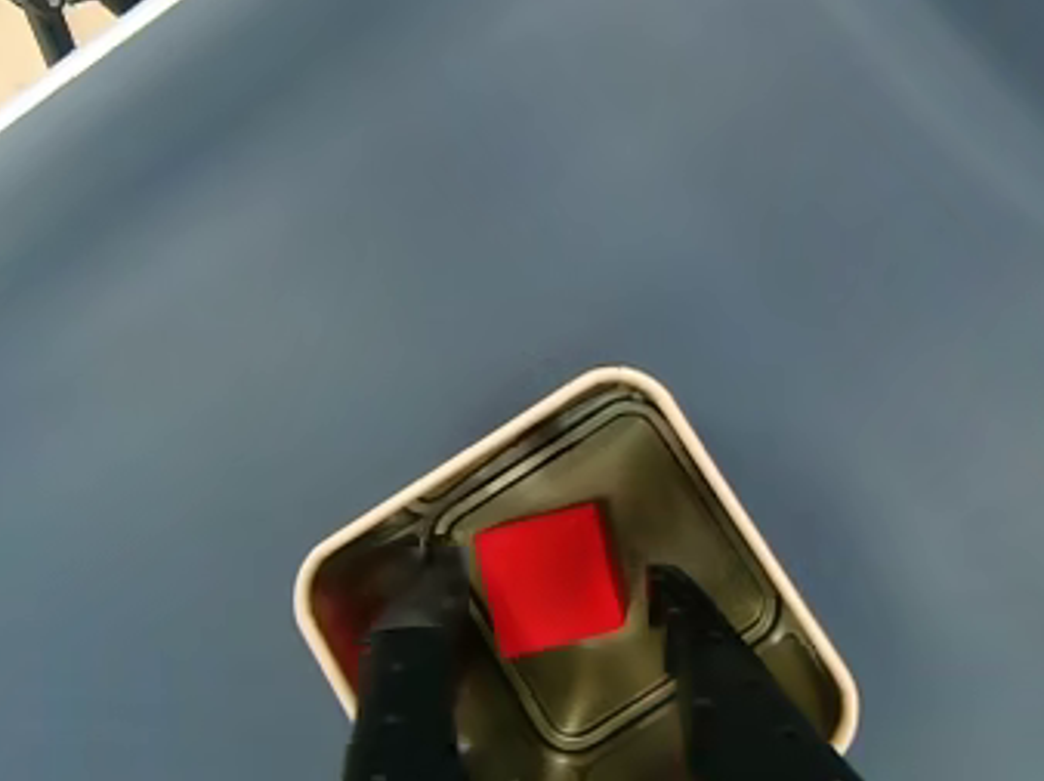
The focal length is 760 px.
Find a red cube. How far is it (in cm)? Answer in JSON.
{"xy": [548, 581], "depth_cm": 15.2}
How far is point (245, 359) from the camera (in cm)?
20.2
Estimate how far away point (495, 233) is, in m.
0.198
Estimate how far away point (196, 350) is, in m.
0.204
